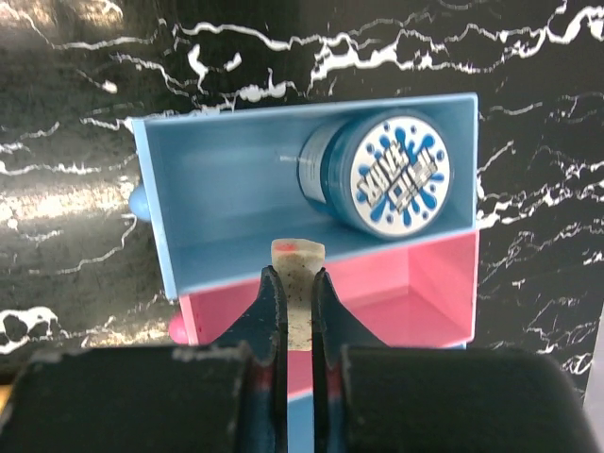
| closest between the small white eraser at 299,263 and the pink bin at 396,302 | The small white eraser. |
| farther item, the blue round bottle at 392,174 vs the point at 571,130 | The point at 571,130. |
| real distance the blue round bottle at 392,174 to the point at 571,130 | 240 mm. |
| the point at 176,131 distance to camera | 208 mm. |
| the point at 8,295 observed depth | 206 mm. |
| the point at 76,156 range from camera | 199 mm. |
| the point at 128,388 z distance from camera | 31 mm. |
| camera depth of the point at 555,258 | 356 mm. |
